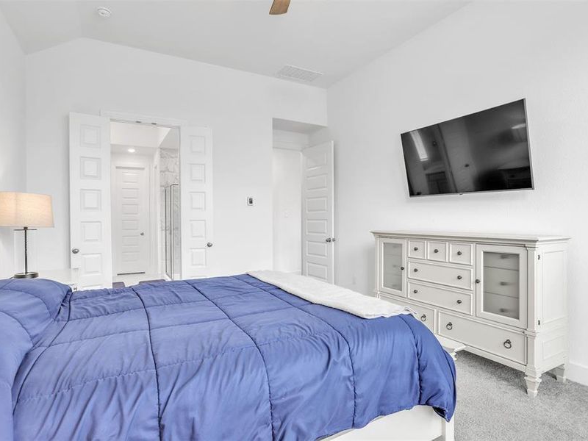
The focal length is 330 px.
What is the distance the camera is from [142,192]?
6783 mm

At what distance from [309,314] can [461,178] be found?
223 cm

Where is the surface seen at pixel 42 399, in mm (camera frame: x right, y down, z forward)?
(-724, 516, 929)

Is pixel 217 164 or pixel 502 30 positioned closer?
pixel 502 30

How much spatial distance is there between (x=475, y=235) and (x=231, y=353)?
215cm

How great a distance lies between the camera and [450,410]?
1.54 metres

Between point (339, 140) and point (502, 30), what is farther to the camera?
point (339, 140)

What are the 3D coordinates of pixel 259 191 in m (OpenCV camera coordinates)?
(-0.47, -0.40, 4.50)

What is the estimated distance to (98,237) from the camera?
11.2ft

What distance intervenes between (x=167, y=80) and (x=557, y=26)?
373cm

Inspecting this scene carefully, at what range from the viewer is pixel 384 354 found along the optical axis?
1411 mm

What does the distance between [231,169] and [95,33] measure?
2.02 meters

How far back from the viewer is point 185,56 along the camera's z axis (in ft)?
13.0

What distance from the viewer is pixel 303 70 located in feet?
14.3

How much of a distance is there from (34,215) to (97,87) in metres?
1.85

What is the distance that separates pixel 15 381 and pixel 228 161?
3.56 m

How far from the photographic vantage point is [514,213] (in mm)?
2777

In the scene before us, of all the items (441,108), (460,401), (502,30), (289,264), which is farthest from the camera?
(289,264)

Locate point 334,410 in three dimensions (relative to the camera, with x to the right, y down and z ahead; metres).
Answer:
(0.15, 0.73, 1.28)

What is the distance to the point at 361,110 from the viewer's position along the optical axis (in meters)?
4.35

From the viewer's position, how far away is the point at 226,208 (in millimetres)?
4253

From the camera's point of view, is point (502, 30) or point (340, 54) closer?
point (502, 30)

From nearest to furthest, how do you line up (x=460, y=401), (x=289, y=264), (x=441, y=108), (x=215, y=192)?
(x=460, y=401) < (x=441, y=108) < (x=215, y=192) < (x=289, y=264)
